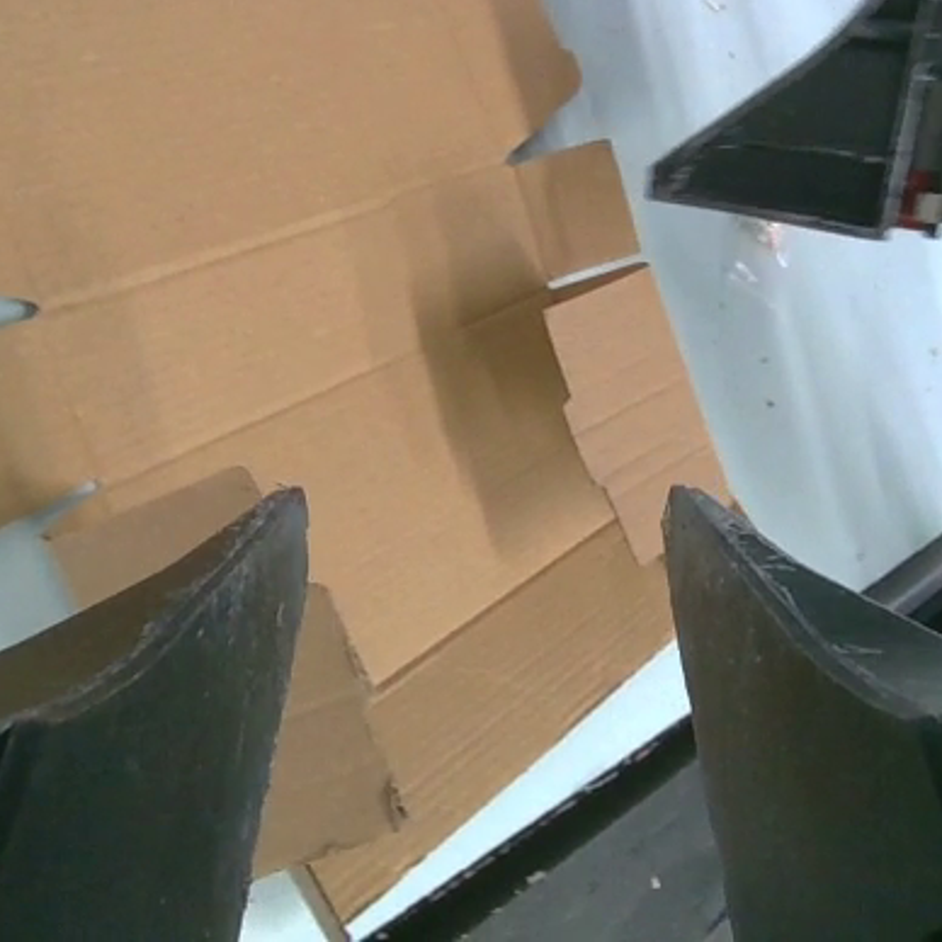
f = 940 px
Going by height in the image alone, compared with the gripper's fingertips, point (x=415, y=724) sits lower.
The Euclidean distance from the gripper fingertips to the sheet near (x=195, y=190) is 15.9 centimeters.
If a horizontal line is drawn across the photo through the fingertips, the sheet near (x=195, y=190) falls above it.
